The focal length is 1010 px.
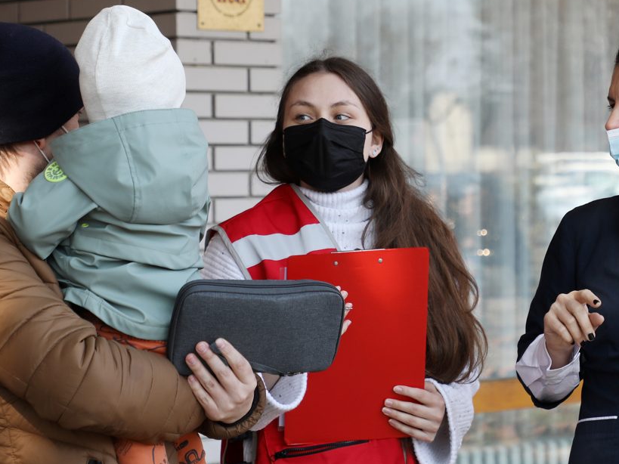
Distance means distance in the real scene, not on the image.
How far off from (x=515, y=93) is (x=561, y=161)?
423mm

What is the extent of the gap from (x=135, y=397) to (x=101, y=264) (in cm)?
26

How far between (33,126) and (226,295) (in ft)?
1.63

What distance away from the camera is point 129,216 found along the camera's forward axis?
5.88ft

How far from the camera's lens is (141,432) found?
176 cm

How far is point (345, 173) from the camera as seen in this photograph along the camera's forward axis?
2.57 metres

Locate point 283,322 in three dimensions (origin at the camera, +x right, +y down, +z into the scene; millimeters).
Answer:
(-48, 165, 1842)

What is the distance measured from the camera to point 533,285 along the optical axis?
5.01m

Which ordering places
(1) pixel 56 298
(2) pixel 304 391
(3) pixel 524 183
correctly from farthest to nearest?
(3) pixel 524 183 > (2) pixel 304 391 > (1) pixel 56 298

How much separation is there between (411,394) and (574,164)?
3.02m

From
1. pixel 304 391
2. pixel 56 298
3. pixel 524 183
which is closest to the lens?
pixel 56 298

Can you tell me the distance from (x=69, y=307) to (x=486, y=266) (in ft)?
11.1

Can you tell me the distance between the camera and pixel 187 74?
3797 millimetres

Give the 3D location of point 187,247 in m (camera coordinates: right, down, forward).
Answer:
(-0.23, 0.03, 1.91)

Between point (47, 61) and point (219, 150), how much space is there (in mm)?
1957

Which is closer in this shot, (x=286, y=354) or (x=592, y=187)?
(x=286, y=354)

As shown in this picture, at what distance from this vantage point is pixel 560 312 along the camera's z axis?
2.19 metres

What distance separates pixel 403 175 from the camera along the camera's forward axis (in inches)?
106

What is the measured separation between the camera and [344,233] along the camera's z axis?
2553 mm

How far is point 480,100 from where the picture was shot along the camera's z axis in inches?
192

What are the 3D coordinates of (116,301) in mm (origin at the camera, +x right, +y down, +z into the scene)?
(-347, 124, 1826)

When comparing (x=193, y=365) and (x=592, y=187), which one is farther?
(x=592, y=187)

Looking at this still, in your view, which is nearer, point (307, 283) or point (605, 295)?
point (307, 283)
